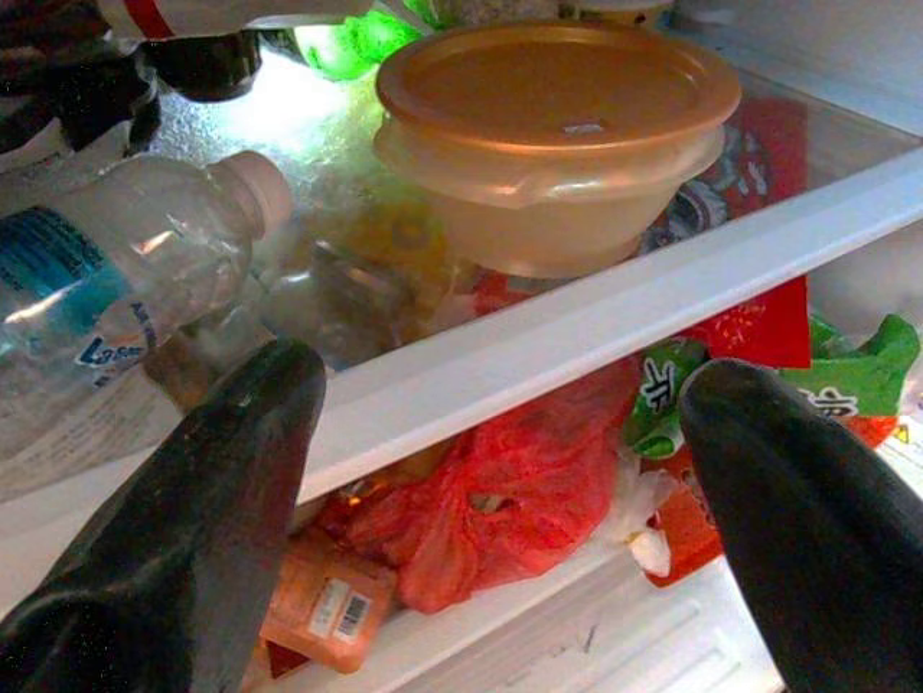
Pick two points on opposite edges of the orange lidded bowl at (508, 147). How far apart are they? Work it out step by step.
Actual size ≈ 12.1 cm
Edge pixels: (374, 144), (721, 154)
Size in pixels = √((721 - 374)² + (154 - 144)²) = 347 px
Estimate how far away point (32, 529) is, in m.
0.147
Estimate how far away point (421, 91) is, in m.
0.212
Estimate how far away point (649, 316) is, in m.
0.216
